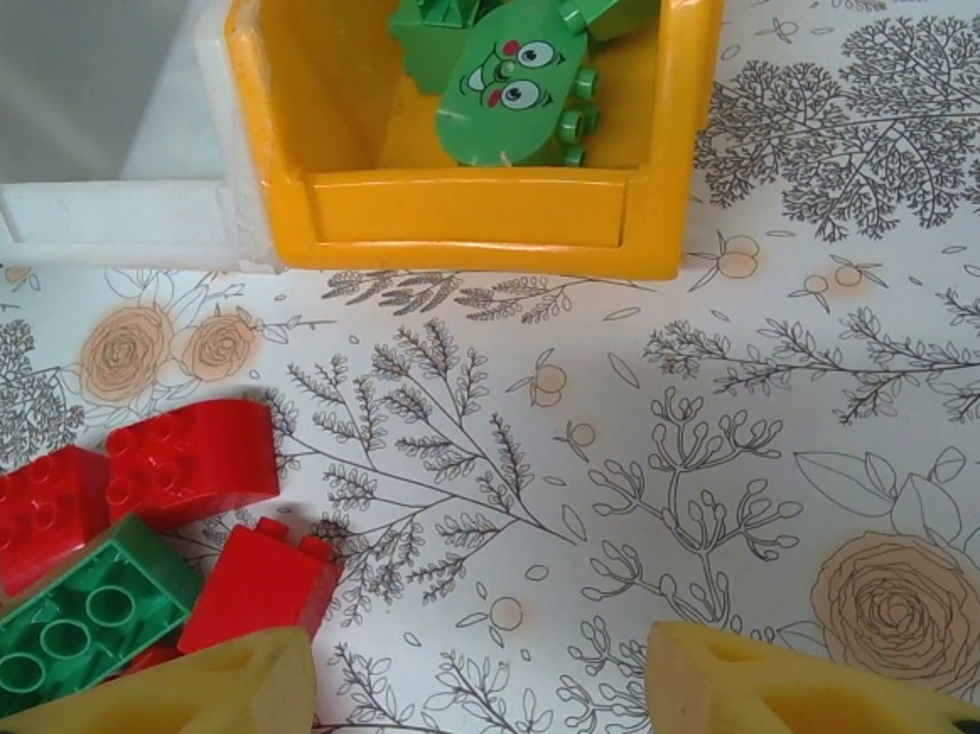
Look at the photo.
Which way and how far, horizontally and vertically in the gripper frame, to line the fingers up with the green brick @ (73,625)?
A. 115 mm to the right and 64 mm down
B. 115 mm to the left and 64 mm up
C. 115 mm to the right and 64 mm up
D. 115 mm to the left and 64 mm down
D
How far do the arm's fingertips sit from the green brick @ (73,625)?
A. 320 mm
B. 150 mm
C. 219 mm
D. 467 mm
B
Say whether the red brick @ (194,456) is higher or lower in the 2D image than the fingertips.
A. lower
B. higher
B
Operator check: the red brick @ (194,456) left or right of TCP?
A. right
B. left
B
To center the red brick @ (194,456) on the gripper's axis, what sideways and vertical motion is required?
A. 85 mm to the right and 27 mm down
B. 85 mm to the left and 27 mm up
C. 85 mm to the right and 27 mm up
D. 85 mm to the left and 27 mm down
D
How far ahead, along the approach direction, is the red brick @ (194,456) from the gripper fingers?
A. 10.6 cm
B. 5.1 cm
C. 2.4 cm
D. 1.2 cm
A
